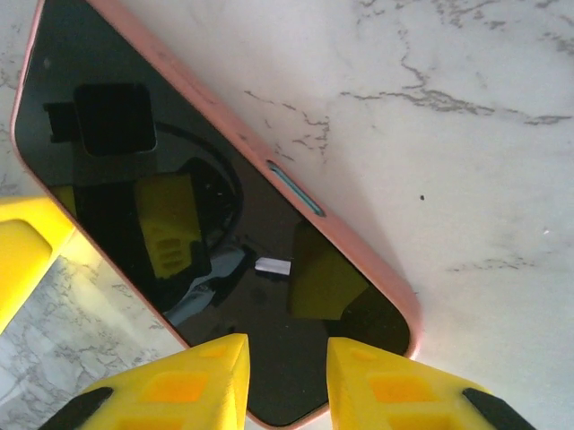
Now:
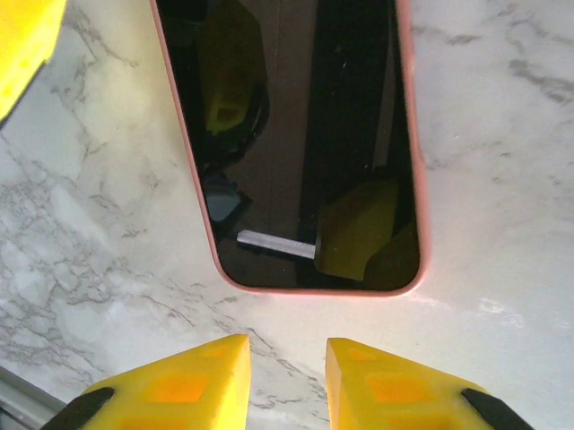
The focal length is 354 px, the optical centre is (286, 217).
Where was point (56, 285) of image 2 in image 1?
[84, 372]
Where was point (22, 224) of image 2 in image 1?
[45, 310]
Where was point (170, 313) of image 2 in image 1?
hidden
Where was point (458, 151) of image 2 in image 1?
[549, 248]
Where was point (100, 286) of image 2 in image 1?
hidden
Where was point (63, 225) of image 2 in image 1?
[86, 313]
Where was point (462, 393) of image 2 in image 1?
on the gripper
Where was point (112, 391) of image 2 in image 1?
on the gripper
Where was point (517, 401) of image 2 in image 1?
out of view
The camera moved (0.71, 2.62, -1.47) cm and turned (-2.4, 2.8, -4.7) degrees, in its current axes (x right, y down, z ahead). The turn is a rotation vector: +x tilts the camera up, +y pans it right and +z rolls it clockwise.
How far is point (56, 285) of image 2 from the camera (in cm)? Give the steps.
Match in image 1: (84, 372)
Lens distortion: small
With the camera's turn undone = (84, 372) rotated by (2.4, -2.8, 4.7) degrees = (52, 341)
Shift in y = 341 − 285 = 56 px
Pixels from centre = 341 − 217 = 124 px
Depth = (focal length × move down − pixels from centre × move ahead) ÷ shift = (354 × 2.62 − 124 × (-1.47)) ÷ 56 = (927.48 − (-182.28)) ÷ 56 = 1109.76 ÷ 56 = 19.8 cm
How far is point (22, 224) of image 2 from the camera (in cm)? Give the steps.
Match in image 1: (45, 310)
Lens distortion: small
With the camera's turn undone = (45, 310) rotated by (2.4, -2.8, 4.7) degrees = (15, 276)
Shift in y = 276 − 224 = 52 px
Pixels from centre = 276 − 217 = 59 px
Depth = (focal length × move down − pixels from centre × move ahead) ÷ shift = (354 × 2.62 − 59 × (-1.47)) ÷ 52 = (927.48 − (-86.73)) ÷ 52 = 1014.21 ÷ 52 = 19.5 cm
